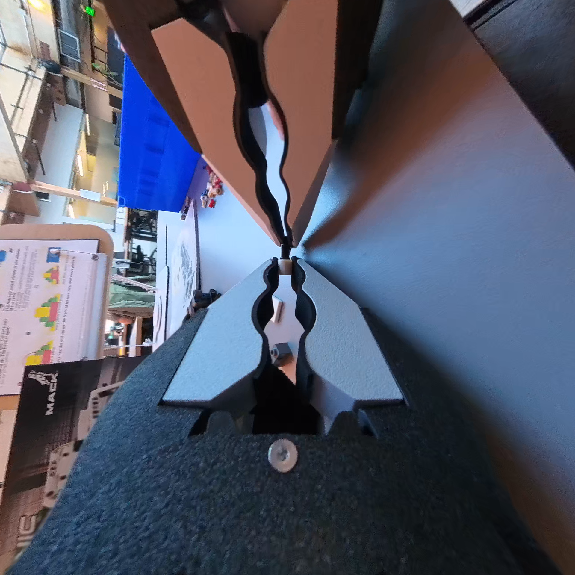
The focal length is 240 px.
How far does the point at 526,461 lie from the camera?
6.5 centimetres

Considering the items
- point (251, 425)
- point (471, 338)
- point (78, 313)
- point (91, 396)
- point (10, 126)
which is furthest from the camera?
point (10, 126)

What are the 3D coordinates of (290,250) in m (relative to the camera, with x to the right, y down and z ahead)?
(0.002, -0.025, 0.159)

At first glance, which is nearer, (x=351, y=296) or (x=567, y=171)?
(x=567, y=171)

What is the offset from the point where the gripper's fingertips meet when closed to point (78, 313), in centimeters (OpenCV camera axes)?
(-39.0, 6.3, 29.6)

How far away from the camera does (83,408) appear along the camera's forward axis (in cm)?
35.0

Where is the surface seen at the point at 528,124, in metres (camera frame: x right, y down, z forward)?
(0.069, -0.047, 0.069)

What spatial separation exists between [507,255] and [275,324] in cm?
12.8

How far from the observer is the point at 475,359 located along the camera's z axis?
7.5 cm

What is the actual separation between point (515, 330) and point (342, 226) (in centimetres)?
8.0

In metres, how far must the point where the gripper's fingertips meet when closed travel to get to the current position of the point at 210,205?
0.200

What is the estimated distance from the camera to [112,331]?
3.751m

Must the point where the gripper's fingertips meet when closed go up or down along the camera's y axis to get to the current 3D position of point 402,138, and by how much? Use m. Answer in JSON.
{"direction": "up", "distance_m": 0.048}

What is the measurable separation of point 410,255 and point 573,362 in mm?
52

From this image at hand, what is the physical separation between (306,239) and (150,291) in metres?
0.596

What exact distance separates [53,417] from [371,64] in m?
0.509

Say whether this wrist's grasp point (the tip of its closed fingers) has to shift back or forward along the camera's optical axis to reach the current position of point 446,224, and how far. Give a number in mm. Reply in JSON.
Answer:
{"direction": "back", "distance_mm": 68}

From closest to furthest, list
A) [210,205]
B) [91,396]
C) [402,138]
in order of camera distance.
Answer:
[402,138] < [210,205] < [91,396]

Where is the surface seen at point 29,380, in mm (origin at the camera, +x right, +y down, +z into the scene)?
(-353, 127, 329)

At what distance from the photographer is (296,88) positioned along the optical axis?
0.290 ft

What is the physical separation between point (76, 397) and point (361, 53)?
48.8 centimetres

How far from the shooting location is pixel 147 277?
355.2cm

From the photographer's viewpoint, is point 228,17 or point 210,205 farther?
point 210,205

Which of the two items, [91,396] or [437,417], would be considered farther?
[91,396]

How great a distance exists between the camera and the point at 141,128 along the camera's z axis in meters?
0.321

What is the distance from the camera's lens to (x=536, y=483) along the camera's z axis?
0.063m

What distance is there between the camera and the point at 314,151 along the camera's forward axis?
10.2 centimetres
